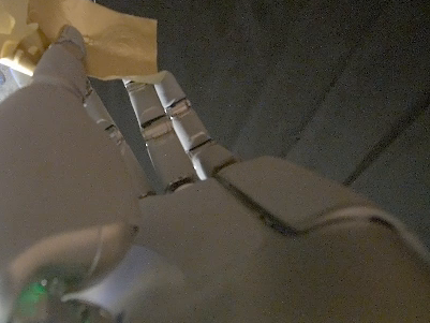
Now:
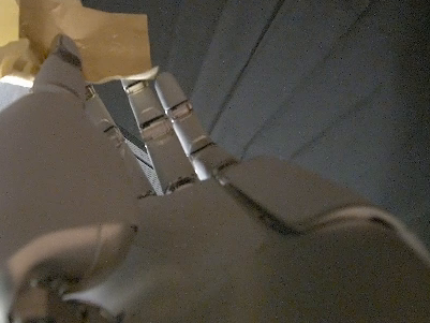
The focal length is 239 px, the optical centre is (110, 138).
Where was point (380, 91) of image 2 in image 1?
out of view
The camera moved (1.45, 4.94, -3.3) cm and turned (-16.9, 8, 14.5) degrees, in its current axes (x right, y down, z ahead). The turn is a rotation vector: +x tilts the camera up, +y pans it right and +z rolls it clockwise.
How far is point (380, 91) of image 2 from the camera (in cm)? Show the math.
In image 1: out of view, so can't triangulate
Depth ≈ 39.3 cm
